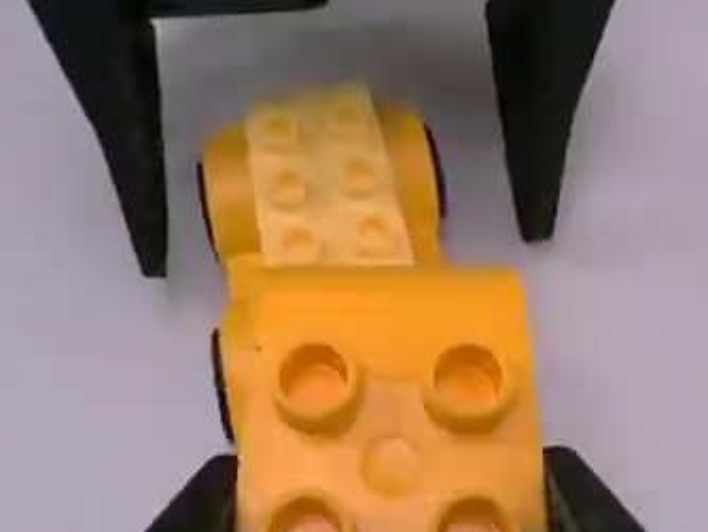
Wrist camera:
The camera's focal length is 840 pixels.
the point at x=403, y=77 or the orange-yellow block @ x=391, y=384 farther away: point at x=403, y=77
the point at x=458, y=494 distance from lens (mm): 82
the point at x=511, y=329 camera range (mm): 94
